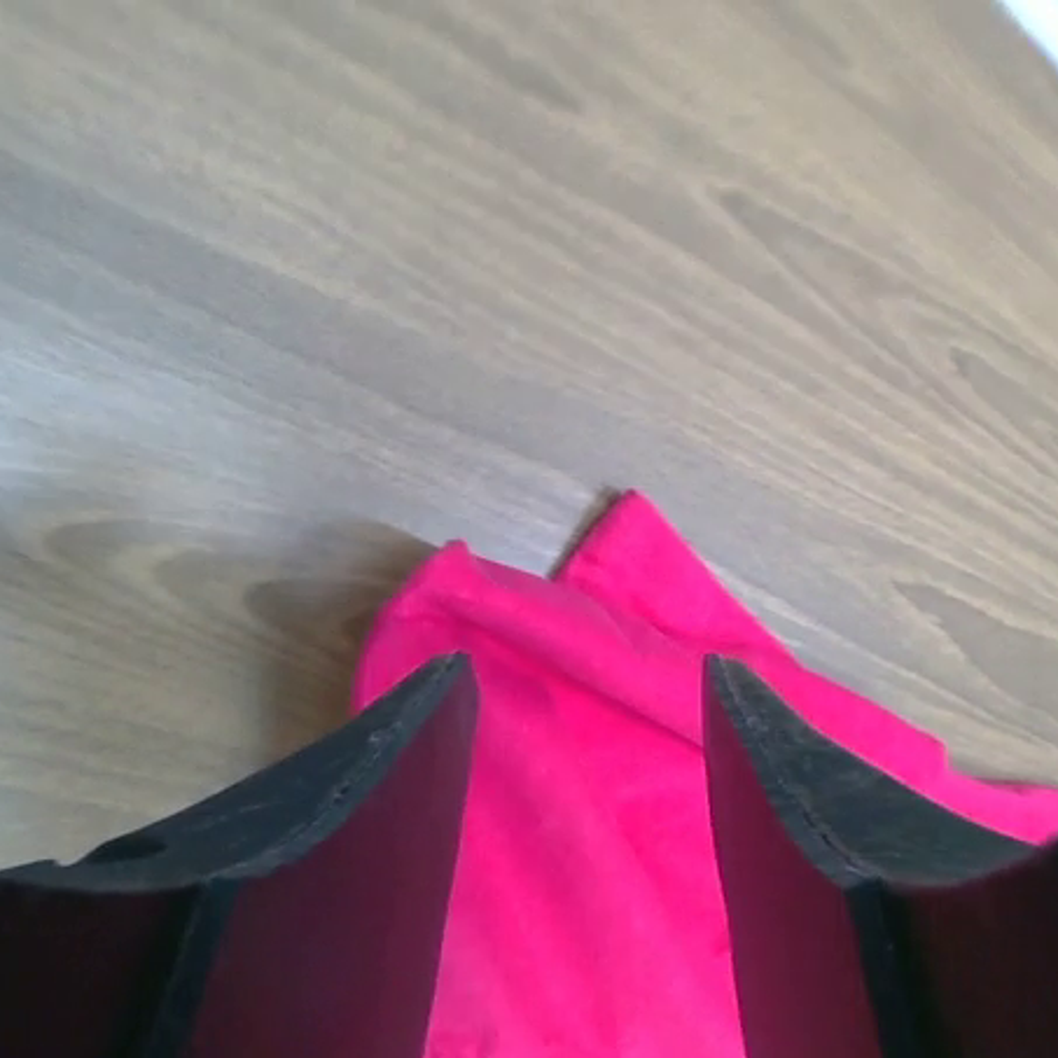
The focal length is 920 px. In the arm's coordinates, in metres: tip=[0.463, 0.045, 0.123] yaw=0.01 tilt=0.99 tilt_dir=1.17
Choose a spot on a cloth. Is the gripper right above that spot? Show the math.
Cloth: pixel (587, 993)
Where the gripper would land: (407, 633)
Error right in the picture: about 0.056 m
Error up in the picture: about -0.109 m
Picture right, in the arm's axes = (cos(yaw), sin(yaw)) = (cos(0.01), sin(0.01)) = (1.000, 0.010)
Picture up, in the arm's axes = (-sin(yaw), cos(yaw)) = (-0.010, 1.000)
Move = error right * picture right + error up * picture up = 0.056 * (1.000, 0.010) + (-0.109) * (-0.010, 1.000) = (0.057, -0.108) m
Goal = tip + move = (0.463, 0.045) + (0.057, -0.108) = (0.520, -0.063) m
Distance to move = sqrt(0.057^2 + (-0.108)^2) = 0.122 m
Lined up (within 0.02 m)? 0.122 >= 0.02, so no
